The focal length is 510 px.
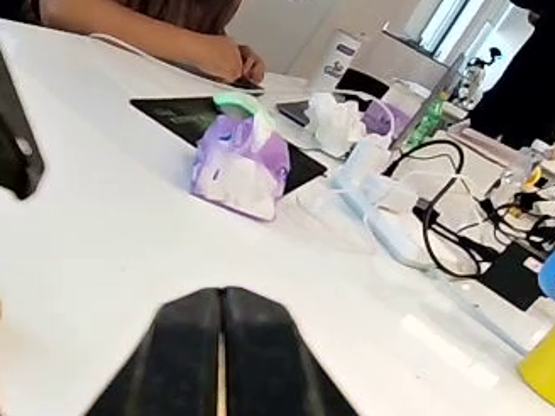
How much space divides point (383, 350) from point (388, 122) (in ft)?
1.693

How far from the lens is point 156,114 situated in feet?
1.872

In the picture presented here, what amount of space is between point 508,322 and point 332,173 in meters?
0.272

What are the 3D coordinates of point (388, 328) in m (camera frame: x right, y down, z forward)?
(0.085, 0.094, 0.403)

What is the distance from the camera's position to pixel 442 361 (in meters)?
0.398

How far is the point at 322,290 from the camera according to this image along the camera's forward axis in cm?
40.8

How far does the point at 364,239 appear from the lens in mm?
544

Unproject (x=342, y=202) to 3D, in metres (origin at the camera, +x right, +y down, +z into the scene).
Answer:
(0.073, -0.005, 0.608)

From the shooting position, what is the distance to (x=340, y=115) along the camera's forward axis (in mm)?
773

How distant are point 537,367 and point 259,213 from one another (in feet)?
0.848

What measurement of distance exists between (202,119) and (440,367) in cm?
40.0

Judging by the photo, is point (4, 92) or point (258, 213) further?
point (258, 213)

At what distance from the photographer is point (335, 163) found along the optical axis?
743 millimetres

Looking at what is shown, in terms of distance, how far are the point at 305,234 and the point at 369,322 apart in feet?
0.383

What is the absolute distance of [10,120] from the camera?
81 millimetres

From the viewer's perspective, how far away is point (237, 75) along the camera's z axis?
0.883 meters

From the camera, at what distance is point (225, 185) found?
469 millimetres

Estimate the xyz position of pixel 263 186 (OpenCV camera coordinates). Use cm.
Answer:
(-1.4, -1.9, 48.4)

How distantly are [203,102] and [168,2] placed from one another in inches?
13.43
